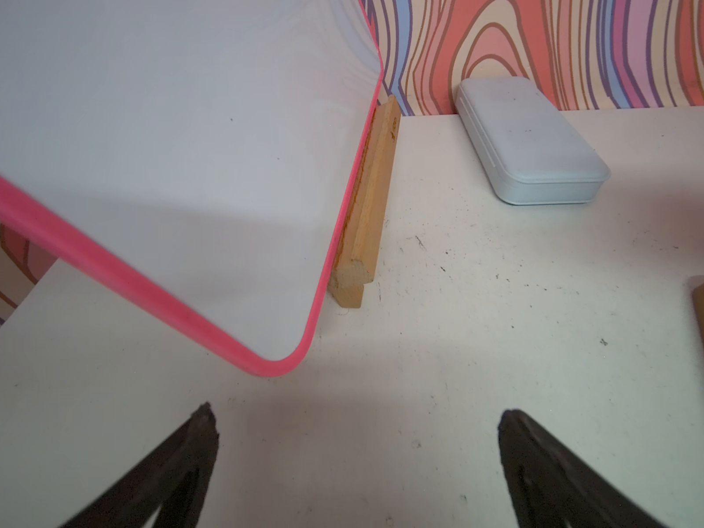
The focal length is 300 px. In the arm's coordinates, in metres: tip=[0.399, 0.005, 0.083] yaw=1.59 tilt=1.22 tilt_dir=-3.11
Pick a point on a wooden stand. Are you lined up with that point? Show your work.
Wooden stand: at (353, 268)
Going straight down, the gripper lands at: (363, 472)
Offset right in the image ≈ -0.003 m
Offset up in the image ≈ 0.078 m
Image right, in the arm's axes = (cos(yaw), sin(yaw)) = (cos(1.59), sin(1.59)) = (-0.019, 1.000)
Image up, in the arm's axes = (-sin(yaw), cos(yaw)) = (-1.000, -0.019)
Move = offset right * image right + offset up * image up = -0.003 * (-0.019, 1.000) + 0.078 * (-1.000, -0.019) = (-0.078, -0.004) m
Goal = tip + move = (0.399, 0.005) + (-0.078, -0.004) = (0.321, 0.001) m
Distance to move = sqrt((-0.078)^2 + (-0.004)^2) = 0.078 m
Lined up (within 0.02 m)? 0.078 >= 0.02, so no
